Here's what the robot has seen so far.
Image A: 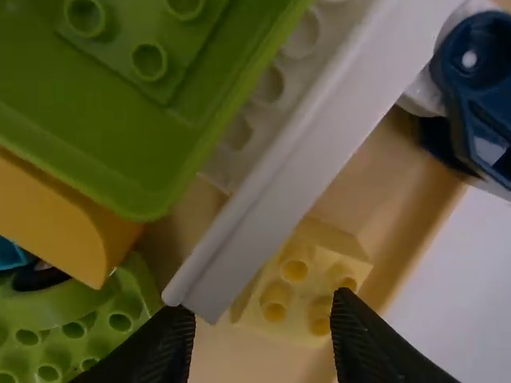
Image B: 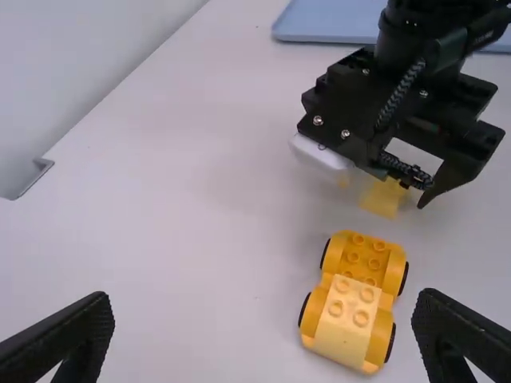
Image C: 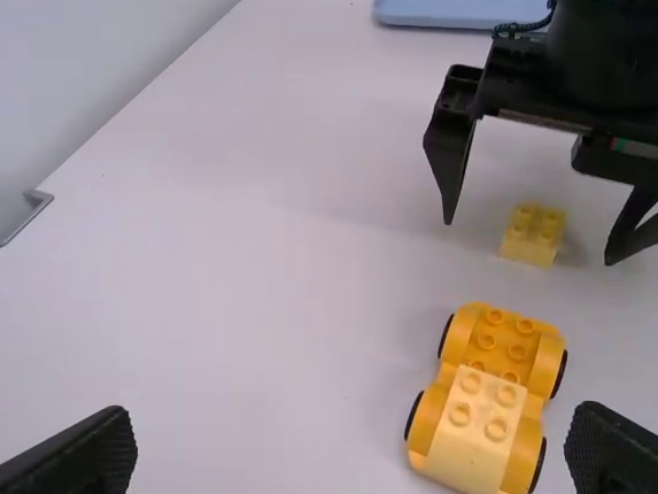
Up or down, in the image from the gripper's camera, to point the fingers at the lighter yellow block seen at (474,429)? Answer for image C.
Down.

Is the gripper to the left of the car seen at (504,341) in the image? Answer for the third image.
Yes.

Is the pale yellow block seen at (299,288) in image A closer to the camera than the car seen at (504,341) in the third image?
Yes.

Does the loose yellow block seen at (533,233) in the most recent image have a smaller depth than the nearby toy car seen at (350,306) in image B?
No.

